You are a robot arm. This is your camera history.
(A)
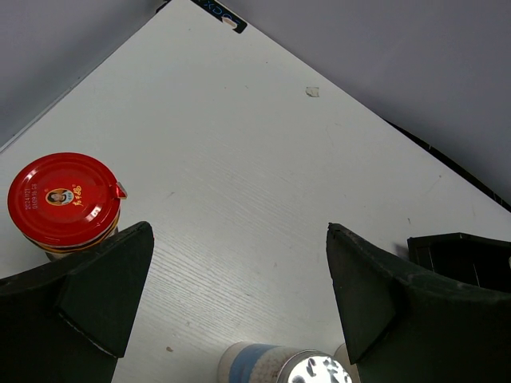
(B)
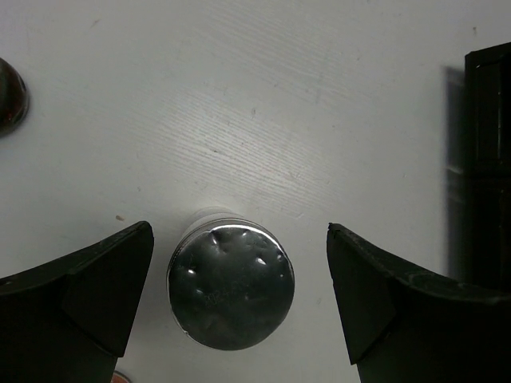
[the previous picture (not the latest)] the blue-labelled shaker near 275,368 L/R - right
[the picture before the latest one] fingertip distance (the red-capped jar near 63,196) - 12.8 cm
